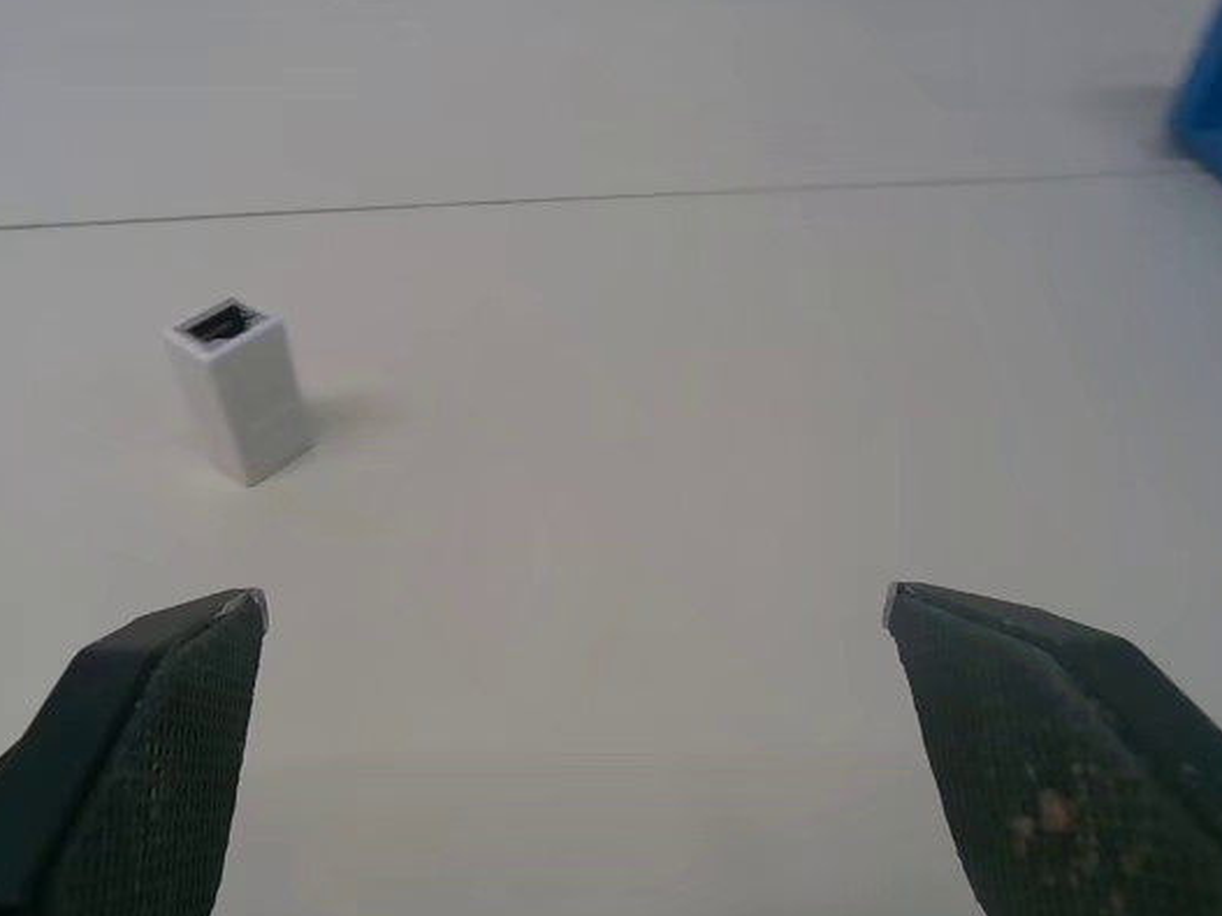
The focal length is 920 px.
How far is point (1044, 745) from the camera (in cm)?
7.3
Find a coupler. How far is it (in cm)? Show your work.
Location: (239, 390)
Edge pixels: (212, 308), (279, 468)
Size in pixels = sqrt((279 - 212)**2 + (468 - 308)**2) = 173 px
Actual size ~ 3.6 cm
Depth = focal length * actual size / size in pixels = 920 * 3.6 / 173 = 19.1 cm
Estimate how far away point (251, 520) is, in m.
0.190
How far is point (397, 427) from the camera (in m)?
0.210
